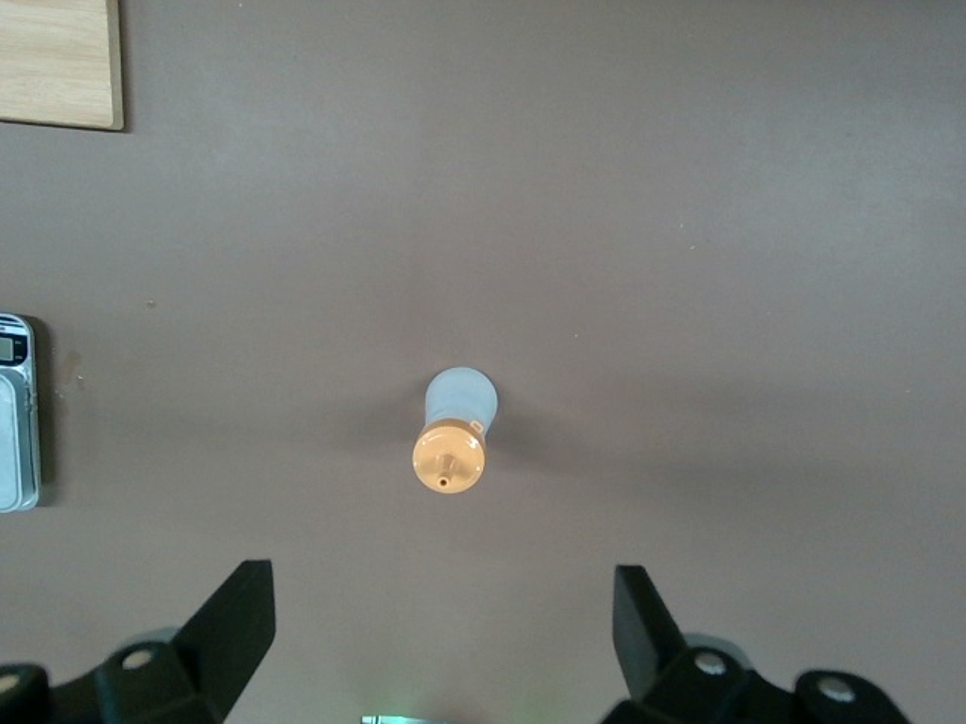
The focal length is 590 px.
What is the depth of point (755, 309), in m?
0.556
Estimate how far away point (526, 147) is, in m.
0.527
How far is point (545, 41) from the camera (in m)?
0.507
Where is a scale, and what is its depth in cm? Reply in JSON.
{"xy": [18, 370], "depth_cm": 55.9}
